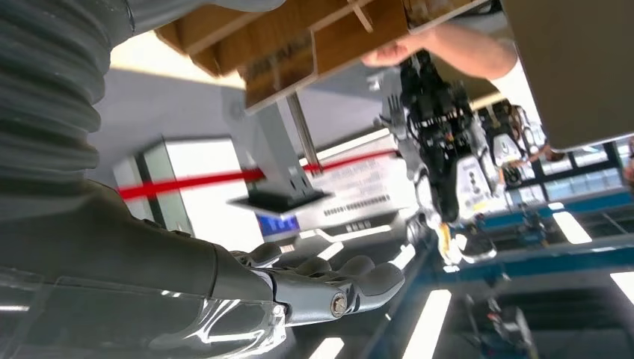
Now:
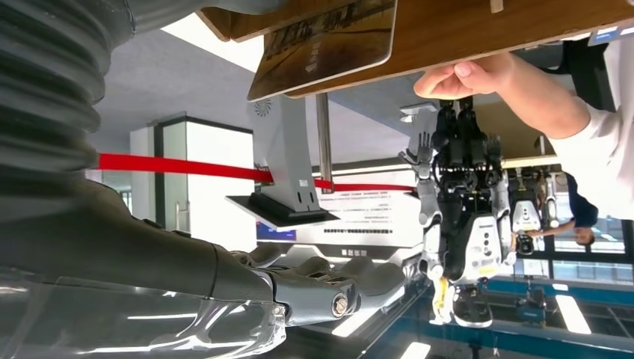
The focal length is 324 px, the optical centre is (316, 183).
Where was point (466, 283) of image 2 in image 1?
[464, 222]
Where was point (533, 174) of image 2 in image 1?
[504, 108]
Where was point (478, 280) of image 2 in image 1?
[475, 217]
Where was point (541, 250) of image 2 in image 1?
[532, 177]
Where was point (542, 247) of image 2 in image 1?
[532, 175]
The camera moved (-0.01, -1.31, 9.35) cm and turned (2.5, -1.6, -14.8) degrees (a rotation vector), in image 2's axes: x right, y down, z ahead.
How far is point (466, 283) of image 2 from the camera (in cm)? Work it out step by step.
Match in image 1: (464, 222)
Lens distortion: small
With the camera's turn undone = (464, 222) rotated by (-2.5, 1.6, 14.8) degrees = (459, 275)
Disparity in y = 275 - 283 = -8 px, too small to triangulate
Depth by eye ~ 189.5 cm
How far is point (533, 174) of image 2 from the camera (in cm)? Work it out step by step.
Match in image 1: (504, 108)
Lens distortion: small
With the camera's turn undone = (504, 108) rotated by (-2.5, 1.6, 14.8) degrees = (526, 173)
Disparity in x = 526 - 533 = -7 px, too small to triangulate
Depth by eye ~ 368.0 cm
